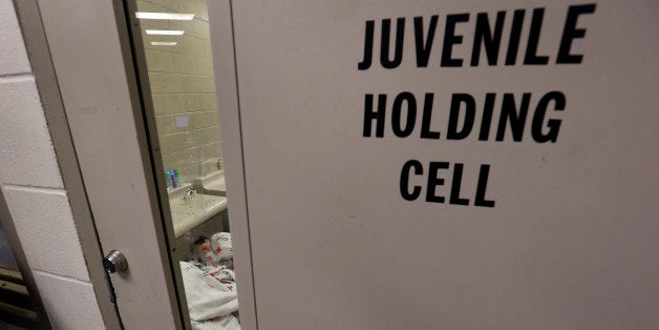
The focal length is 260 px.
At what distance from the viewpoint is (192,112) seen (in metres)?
2.01

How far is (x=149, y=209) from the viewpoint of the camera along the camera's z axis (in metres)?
0.61

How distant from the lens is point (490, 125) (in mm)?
382

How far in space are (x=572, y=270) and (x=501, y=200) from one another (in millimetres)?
152

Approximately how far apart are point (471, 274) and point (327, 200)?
0.92 feet

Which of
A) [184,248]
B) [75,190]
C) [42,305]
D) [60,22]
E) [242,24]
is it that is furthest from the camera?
[184,248]

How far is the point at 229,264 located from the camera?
1632 millimetres

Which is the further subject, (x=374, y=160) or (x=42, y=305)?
(x=42, y=305)

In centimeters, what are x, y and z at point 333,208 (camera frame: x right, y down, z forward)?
(1, 8, 48)

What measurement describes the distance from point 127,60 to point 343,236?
57cm

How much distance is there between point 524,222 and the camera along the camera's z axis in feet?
1.31

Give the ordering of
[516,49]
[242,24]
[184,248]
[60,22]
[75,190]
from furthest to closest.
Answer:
[184,248]
[75,190]
[60,22]
[242,24]
[516,49]

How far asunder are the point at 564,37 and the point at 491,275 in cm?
37

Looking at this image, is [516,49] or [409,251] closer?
[516,49]

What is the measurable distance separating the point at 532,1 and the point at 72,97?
0.90 m

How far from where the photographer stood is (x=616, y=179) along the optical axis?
355 millimetres

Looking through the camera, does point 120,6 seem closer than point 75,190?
Yes

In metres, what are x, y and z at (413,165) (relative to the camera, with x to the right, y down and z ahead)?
(0.14, 0.00, 0.43)

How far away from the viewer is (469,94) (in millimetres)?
379

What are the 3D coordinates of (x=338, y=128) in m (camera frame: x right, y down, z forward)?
(0.02, -0.06, 0.44)

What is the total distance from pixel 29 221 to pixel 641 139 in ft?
4.63

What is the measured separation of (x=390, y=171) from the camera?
437 millimetres

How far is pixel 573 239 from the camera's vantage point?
38 cm
